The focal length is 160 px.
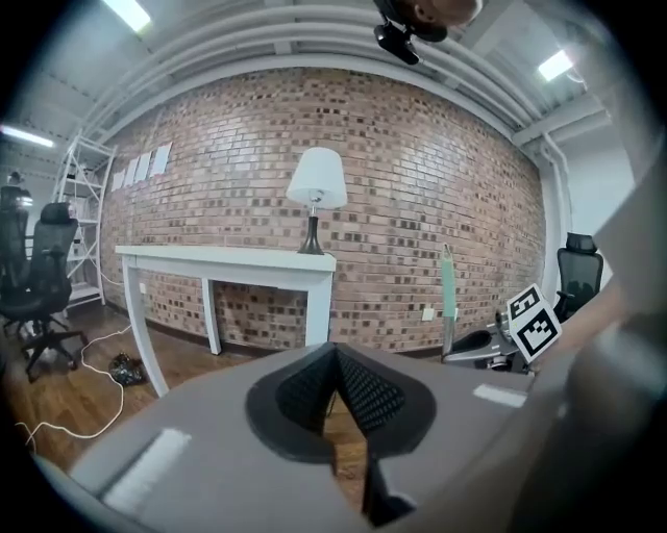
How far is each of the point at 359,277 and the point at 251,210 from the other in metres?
0.787

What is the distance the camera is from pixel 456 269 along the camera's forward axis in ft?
3.336

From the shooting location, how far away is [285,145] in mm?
849

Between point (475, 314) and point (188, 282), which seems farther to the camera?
point (475, 314)

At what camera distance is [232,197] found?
2.825ft

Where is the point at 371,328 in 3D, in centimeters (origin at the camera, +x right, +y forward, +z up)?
(25.5, 100.3, -41.7)

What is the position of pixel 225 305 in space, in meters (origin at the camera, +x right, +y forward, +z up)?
(-0.721, 0.916, -0.260)

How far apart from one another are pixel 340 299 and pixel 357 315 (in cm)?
16.6

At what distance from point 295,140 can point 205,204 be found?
2.414ft

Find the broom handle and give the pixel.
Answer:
(447, 298)

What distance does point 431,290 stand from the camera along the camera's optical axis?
39.90 inches

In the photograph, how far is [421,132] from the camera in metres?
0.895

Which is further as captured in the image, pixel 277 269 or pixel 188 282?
pixel 188 282

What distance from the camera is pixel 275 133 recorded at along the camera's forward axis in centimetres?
83.3

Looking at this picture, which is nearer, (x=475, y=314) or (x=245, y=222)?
(x=245, y=222)

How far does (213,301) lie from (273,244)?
56.0 cm

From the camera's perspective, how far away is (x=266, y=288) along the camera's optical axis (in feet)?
3.041

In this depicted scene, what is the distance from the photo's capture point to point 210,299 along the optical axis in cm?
84.3
